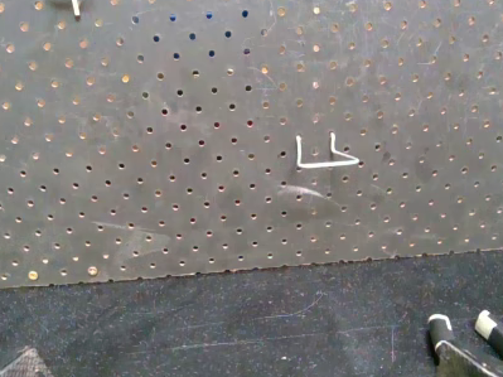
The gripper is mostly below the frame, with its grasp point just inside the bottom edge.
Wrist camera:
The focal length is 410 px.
side-to-side offset of the pegboard @ <64, 148> from fingertips
14.2cm left
What forward distance along the tool axis separates the fingertips from the pegboard @ <64, 148>?
22.8cm
